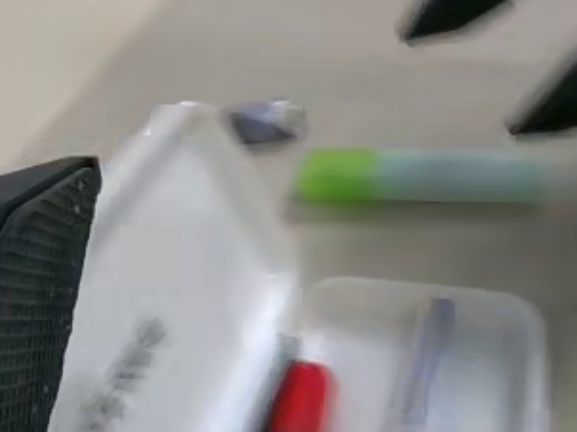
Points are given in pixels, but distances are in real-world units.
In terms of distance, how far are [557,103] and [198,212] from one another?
122 mm

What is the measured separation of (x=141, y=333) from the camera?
21.9cm

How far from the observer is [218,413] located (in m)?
0.247

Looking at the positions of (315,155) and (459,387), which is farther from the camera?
(315,155)

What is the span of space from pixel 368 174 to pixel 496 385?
0.401 feet

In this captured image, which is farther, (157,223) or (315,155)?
(315,155)

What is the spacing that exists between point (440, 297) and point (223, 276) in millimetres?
83

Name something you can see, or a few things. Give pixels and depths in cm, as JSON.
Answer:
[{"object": "open case", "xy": [151, 326], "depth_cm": 22.4}, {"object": "highlighter", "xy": [425, 179], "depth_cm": 33.1}]

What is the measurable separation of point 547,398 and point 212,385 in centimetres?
10.8

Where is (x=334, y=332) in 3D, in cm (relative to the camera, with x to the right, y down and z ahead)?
(1.7, 4.2, 28.0)

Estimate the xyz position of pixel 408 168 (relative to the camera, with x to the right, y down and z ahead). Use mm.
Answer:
(54, -22, 335)

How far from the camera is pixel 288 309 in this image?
11.53 inches

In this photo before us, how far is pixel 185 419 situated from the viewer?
0.234 metres

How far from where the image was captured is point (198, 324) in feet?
0.803

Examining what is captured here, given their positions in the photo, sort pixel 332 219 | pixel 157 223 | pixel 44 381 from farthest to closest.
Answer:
pixel 332 219 → pixel 157 223 → pixel 44 381

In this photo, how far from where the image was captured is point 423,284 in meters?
0.291

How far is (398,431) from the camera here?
9.40 inches

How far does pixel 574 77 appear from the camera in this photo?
0.767ft
